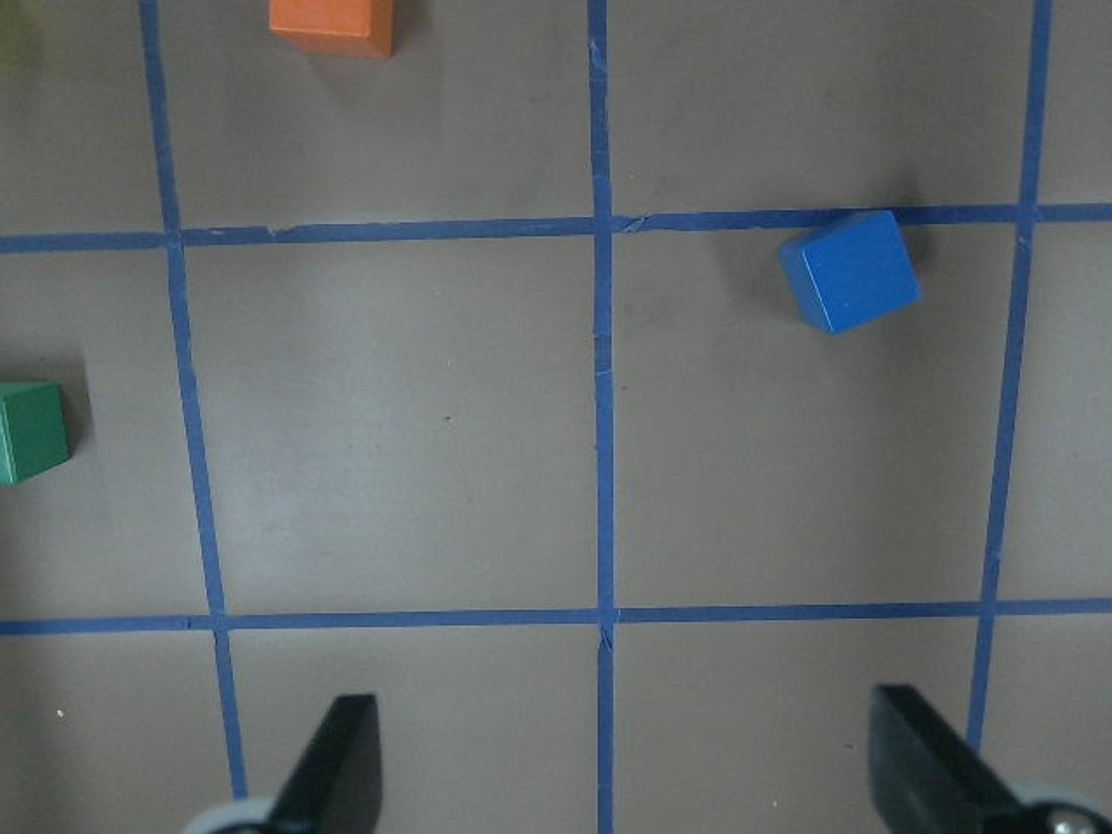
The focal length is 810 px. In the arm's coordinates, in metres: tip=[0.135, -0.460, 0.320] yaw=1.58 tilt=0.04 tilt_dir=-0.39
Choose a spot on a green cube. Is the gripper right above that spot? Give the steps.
Green cube: pixel (32, 430)
Where the gripper would land: (590, 431)
Error right in the picture ≈ -0.316 m
Error up in the picture ≈ 0.014 m
Picture right, in the arm's axes = (cos(yaw), sin(yaw)) = (cos(1.58), sin(1.58)) = (-0.009, 1.000)
Picture up, in the arm's axes = (-sin(yaw), cos(yaw)) = (-1.000, -0.009)
Move = error right * picture right + error up * picture up = -0.316 * (-0.009, 1.000) + 0.014 * (-1.000, -0.009) = (-0.011, -0.316) m
Goal = tip + move = (0.135, -0.460) + (-0.011, -0.316) = (0.124, -0.776) m
Length of the move = sqrt((-0.011)^2 + (-0.316)^2) = 0.316 m
Lined up (within 0.02 m)? 0.316 >= 0.02, so no
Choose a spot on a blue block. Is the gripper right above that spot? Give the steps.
Blue block: pixel (852, 273)
Where the gripper would land: (590, 431)
Error right in the picture ≈ 0.133 m
Error up in the picture ≈ 0.089 m
Picture right, in the arm's axes = (cos(yaw), sin(yaw)) = (cos(1.58), sin(1.58)) = (-0.009, 1.000)
Picture up, in the arm's axes = (-sin(yaw), cos(yaw)) = (-1.000, -0.009)
Move = error right * picture right + error up * picture up = 0.133 * (-0.009, 1.000) + 0.089 * (-1.000, -0.009) = (-0.090, 0.132) m
Goal = tip + move = (0.135, -0.460) + (-0.090, 0.132) = (0.045, -0.328) m
Length of the move = sqrt((-0.090)^2 + 0.132^2) = 0.160 m
Lined up (within 0.02 m)? 0.160 >= 0.02, so no
